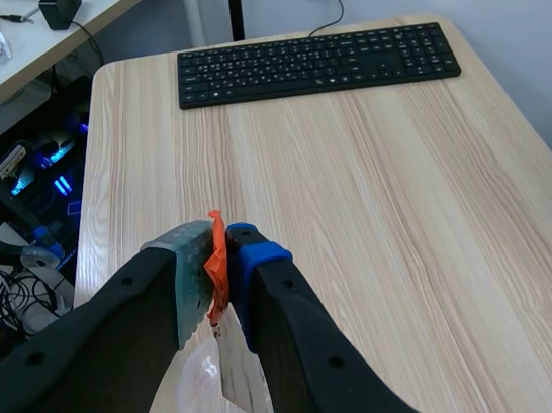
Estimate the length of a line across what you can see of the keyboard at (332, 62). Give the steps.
Actual span ≈ 41.7 cm
Opposite edges: (177, 81), (450, 49)
Span in pixels = √((450 - 177)² + (81 - 49)²) = 275 px
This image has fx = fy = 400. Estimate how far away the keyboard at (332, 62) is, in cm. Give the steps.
Depth = focal length × actual span / span in pixels = 400 × 41.7 / 275 = 60.7 cm
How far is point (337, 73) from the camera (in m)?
0.59
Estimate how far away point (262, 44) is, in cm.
63.0
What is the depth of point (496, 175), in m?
0.48
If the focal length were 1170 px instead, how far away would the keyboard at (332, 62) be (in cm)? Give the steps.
Depth = focal length × actual span / span in pixels = 1170 × 41.7 / 275 = 177.4 cm
